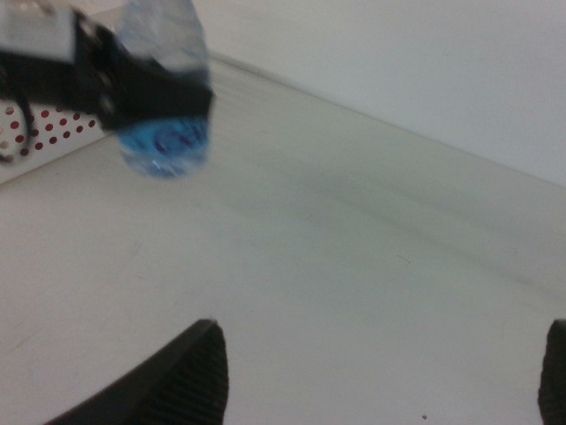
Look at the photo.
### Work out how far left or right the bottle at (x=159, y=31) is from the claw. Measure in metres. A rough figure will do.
Left 0.14 m

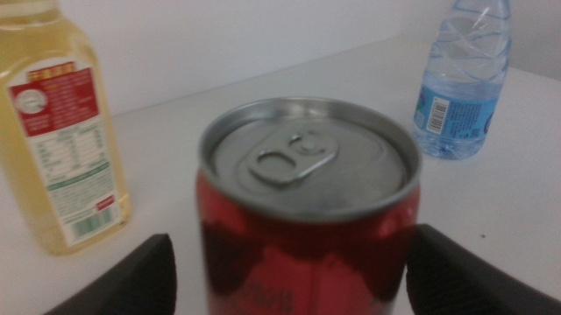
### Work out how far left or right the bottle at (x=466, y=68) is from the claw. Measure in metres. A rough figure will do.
Right 0.15 m

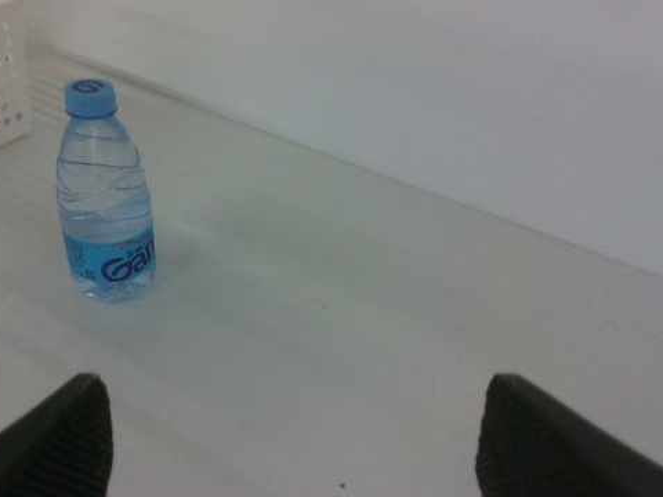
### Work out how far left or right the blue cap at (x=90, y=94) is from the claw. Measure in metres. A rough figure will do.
Left 0.12 m

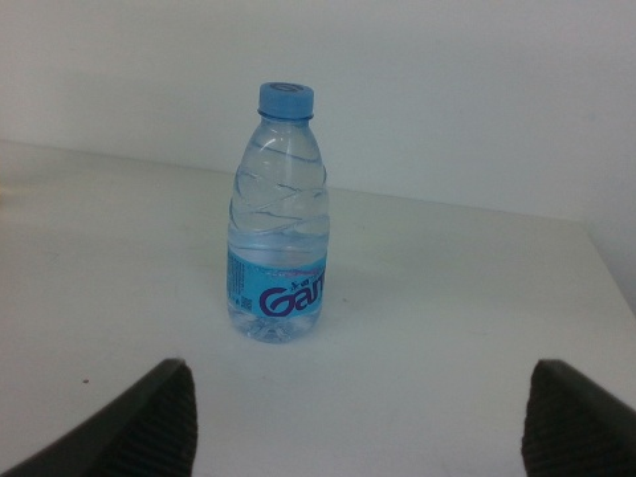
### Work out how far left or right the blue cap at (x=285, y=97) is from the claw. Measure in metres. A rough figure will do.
Left 0.04 m

